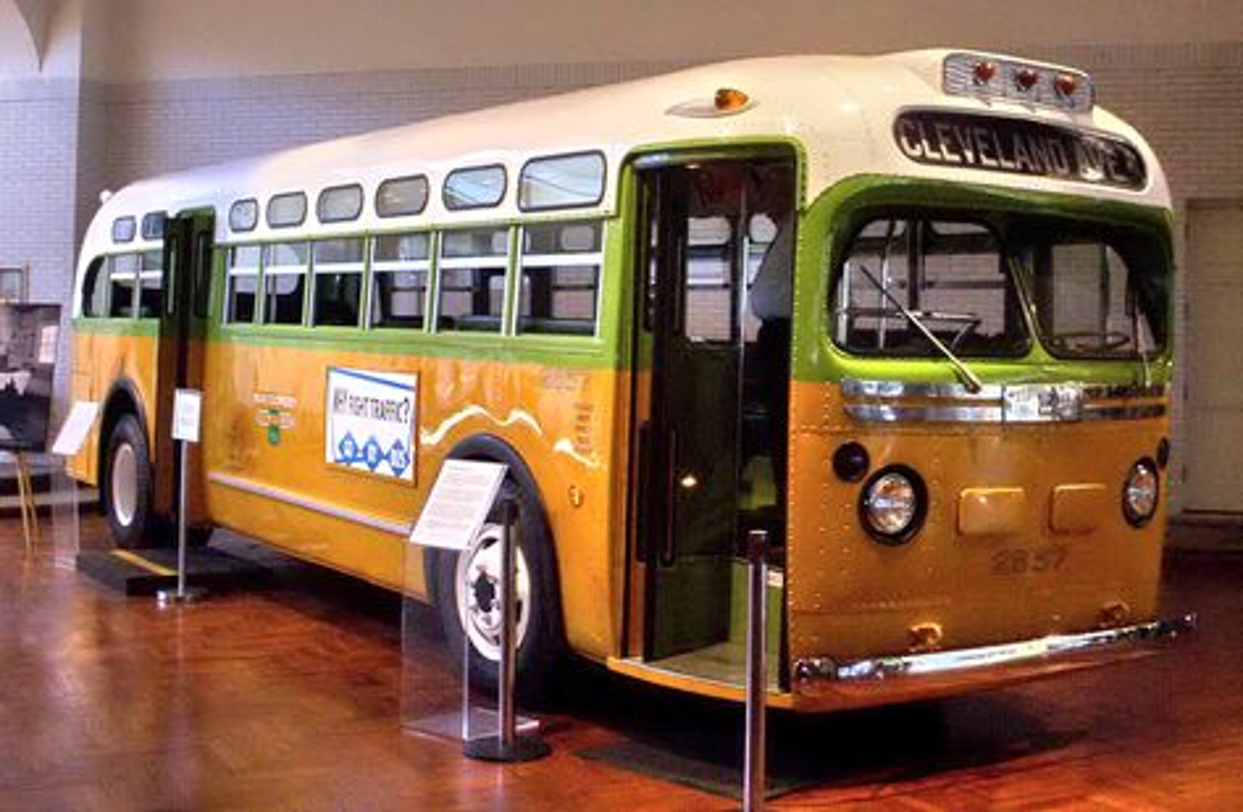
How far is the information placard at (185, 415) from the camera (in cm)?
853.9
